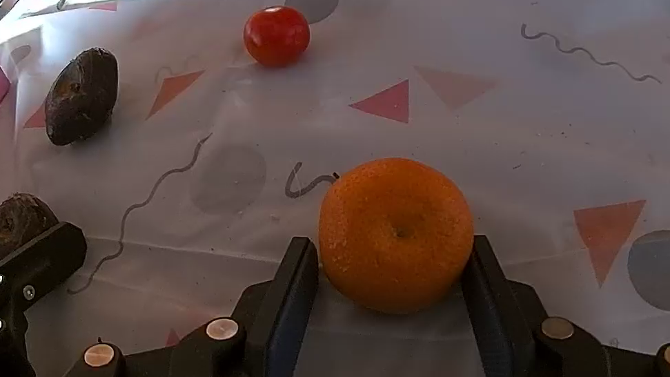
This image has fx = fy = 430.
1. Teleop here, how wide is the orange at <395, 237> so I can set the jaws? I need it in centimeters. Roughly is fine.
4 cm
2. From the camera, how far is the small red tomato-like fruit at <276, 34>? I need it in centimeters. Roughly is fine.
18 cm
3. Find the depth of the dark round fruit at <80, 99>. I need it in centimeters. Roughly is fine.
15 cm
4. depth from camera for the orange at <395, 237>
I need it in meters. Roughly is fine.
0.10 m
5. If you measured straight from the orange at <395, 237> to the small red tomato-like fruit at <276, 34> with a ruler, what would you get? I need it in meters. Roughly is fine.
0.11 m
